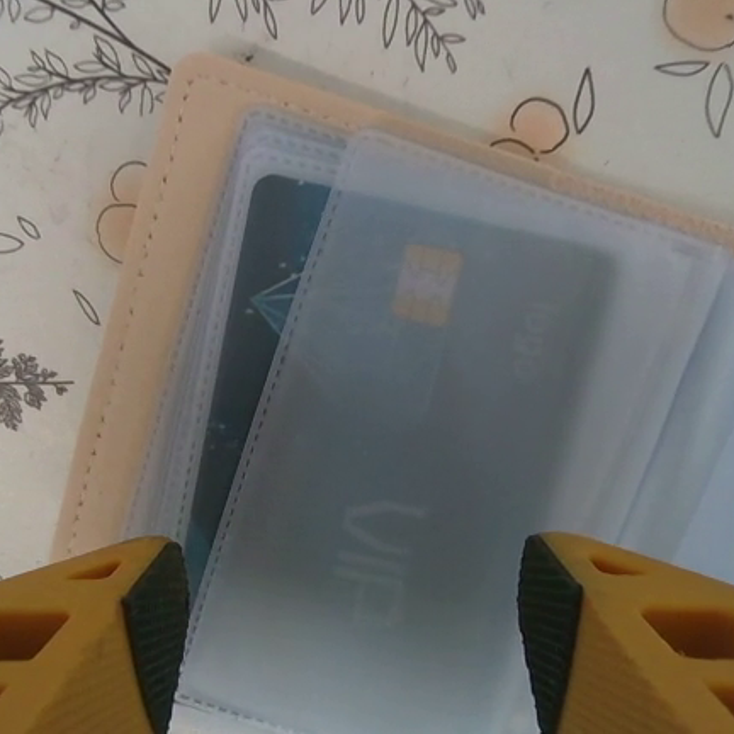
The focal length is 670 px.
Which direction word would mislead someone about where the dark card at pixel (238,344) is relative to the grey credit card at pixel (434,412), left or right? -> right
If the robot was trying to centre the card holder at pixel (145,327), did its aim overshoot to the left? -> no
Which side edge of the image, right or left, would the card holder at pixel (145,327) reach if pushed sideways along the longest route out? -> right
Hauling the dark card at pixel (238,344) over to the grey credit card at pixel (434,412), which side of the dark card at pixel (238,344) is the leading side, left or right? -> right
